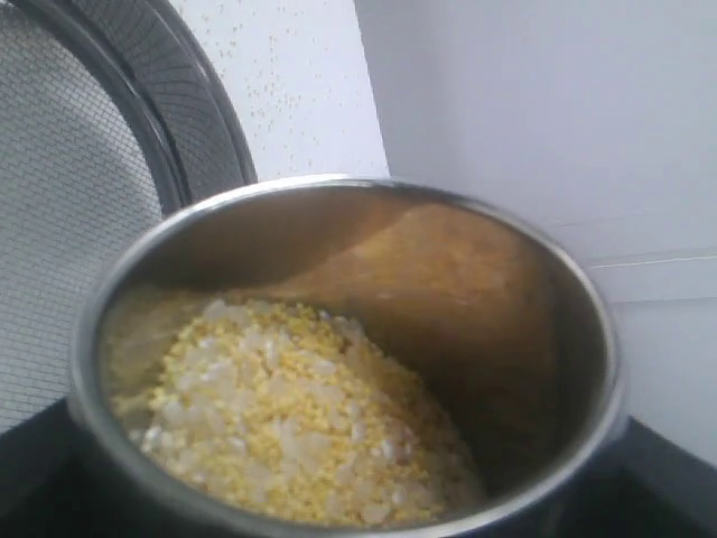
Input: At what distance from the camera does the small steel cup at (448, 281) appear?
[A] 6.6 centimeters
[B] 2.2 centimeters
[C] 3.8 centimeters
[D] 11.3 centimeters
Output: [D]
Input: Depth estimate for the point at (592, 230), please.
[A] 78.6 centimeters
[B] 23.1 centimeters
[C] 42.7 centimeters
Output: [A]
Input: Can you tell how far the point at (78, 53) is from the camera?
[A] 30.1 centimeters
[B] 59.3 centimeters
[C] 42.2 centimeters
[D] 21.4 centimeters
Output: [D]
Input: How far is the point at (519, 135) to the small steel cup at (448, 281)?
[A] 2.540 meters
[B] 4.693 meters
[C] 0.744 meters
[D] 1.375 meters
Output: [C]
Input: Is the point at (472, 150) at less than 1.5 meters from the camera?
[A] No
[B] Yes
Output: [B]
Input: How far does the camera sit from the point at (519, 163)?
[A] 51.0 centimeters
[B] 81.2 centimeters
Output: [B]
